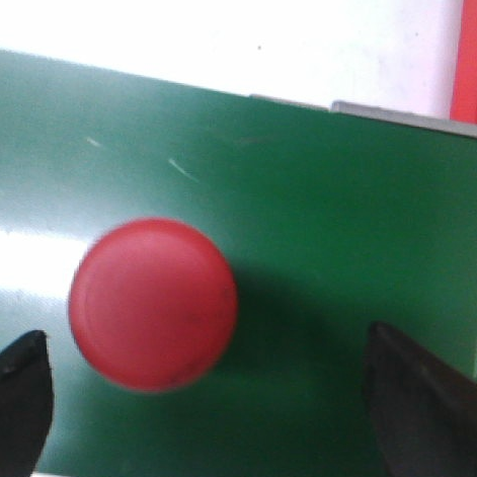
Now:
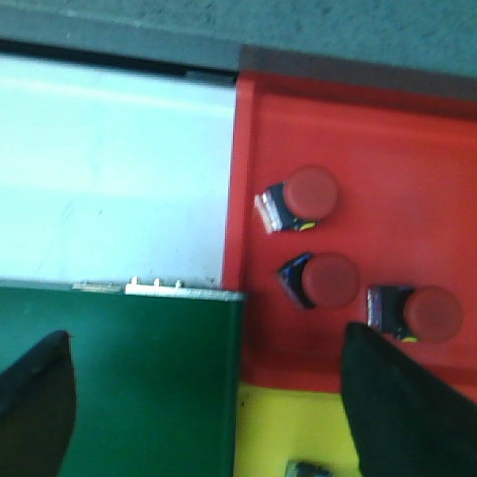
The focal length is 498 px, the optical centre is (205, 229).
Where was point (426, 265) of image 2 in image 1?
out of view
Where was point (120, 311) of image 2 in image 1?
[328, 135]
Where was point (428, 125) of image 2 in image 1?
out of view
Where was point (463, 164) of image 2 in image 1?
out of view
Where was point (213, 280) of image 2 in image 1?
hidden
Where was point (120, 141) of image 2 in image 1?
out of view
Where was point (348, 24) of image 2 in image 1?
out of view
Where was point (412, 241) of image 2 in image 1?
out of view
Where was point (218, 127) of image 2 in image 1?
out of view
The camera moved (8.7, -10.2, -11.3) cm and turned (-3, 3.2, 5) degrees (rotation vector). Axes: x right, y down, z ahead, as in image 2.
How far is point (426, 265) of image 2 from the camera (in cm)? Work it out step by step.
In image 1: out of view, so can't triangulate
Depth by eye ~ 40.4 cm
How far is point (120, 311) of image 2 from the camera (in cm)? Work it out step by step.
In image 1: (328, 135)
Lens distortion: small
With the camera's turn undone = (328, 135) rotated by (3, -3.2, -5) degrees = (290, 100)
Shift in y = 100 - 311 = -211 px
Pixels from centre = 100 - 229 = -129 px
Depth = (focal length * move down - pixels from centre * move ahead) / shift = (498 * (-10.2) - (-129) * (-11.3)) / (-211) = (-5079.6 - 1457.7) / (-211) = -6537.3 / (-211) = 31.0 cm
